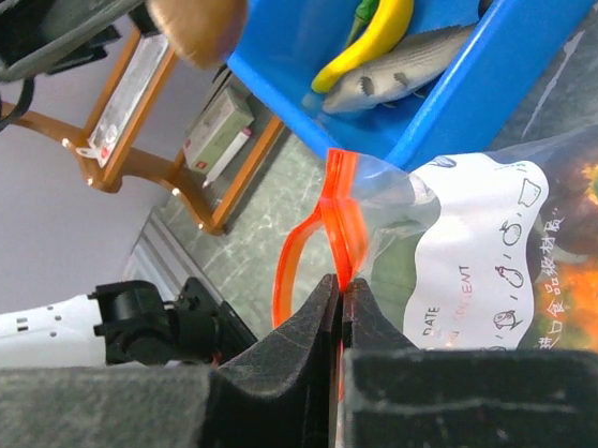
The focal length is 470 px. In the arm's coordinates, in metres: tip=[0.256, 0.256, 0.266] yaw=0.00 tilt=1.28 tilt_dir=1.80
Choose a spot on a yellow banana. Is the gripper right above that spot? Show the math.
Yellow banana: at (387, 27)
Going straight down, the gripper lands at: (570, 344)
Offset right in the picture ≈ -0.125 m
Offset up in the picture ≈ 0.329 m
Picture right, in the arm's axes = (cos(yaw), sin(yaw)) = (cos(0.00), sin(0.00)) = (1.000, 0.000)
Picture up, in the arm's axes = (-sin(yaw), cos(yaw)) = (0.000, 1.000)
Move = offset right × picture right + offset up × picture up = -0.125 × (1.000, 0.000) + 0.329 × (0.000, 1.000) = (-0.125, 0.329) m
Goal = tip + move = (0.256, 0.256) + (-0.125, 0.329) = (0.131, 0.585) m
Length of the move = √((-0.125)² + 0.329²) = 0.352 m
Lined up (within 0.02 m)? 0.352 ≥ 0.02, so no
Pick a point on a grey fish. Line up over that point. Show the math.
Grey fish: at (393, 75)
Going straight down, the gripper lands at: (570, 344)
Offset right in the picture ≈ -0.114 m
Offset up in the picture ≈ 0.259 m
Picture right, in the arm's axes = (cos(yaw), sin(yaw)) = (cos(0.00), sin(0.00)) = (1.000, 0.000)
Picture up, in the arm's axes = (-sin(yaw), cos(yaw)) = (0.000, 1.000)
Move = offset right × picture right + offset up × picture up = -0.114 × (1.000, 0.000) + 0.259 × (0.000, 1.000) = (-0.114, 0.259) m
Goal = tip + move = (0.256, 0.256) + (-0.114, 0.259) = (0.142, 0.515) m
Length of the move = √((-0.114)² + 0.259²) = 0.283 m
Lined up before moving (within 0.02 m)? 0.283 ≥ 0.02, so no
